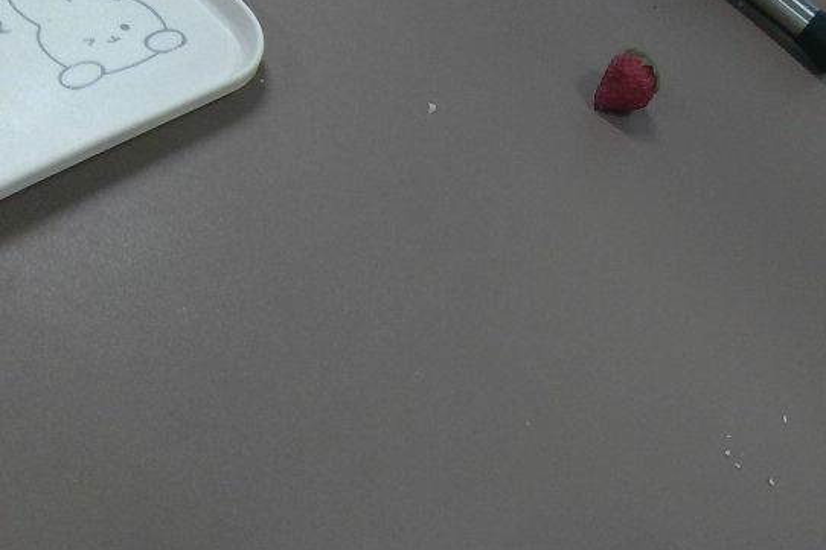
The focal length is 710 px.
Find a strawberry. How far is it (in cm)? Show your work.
Pixel: (631, 79)
Opposite edges: (604, 73), (652, 95)
Span in pixels = √((652 − 604)² + (95 − 73)²) = 53 px
True span ≈ 3.0 cm
Distance = focal length × true span / span in pixels = 710 × 3.0 / 53 = 40.2 cm
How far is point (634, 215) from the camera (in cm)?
38.0
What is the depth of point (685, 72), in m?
0.450
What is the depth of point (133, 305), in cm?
26.6
